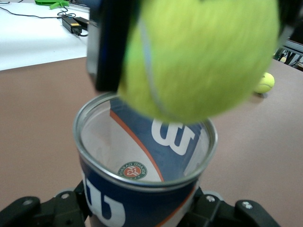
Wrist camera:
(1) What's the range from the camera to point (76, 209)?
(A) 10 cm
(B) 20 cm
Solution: (A)
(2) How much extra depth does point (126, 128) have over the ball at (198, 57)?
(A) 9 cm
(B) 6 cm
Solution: (A)
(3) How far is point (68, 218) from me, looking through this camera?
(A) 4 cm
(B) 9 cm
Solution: (B)
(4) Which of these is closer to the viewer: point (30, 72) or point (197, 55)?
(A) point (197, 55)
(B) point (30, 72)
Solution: (A)
